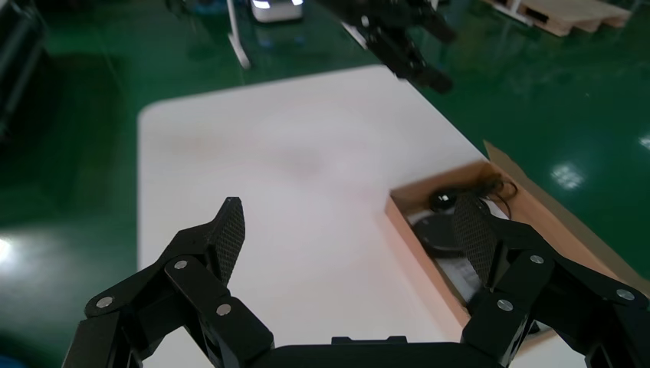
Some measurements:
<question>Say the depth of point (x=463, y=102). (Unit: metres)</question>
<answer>That's 2.14 metres.</answer>
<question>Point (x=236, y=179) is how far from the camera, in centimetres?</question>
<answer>It's 53 centimetres away.</answer>
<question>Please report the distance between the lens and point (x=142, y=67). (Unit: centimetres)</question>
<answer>About 233 centimetres.</answer>
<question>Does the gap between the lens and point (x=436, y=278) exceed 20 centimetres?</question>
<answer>yes</answer>
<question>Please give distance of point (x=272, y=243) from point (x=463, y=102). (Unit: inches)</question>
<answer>Approximately 80 inches.</answer>
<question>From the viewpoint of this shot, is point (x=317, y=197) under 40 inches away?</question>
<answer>yes</answer>
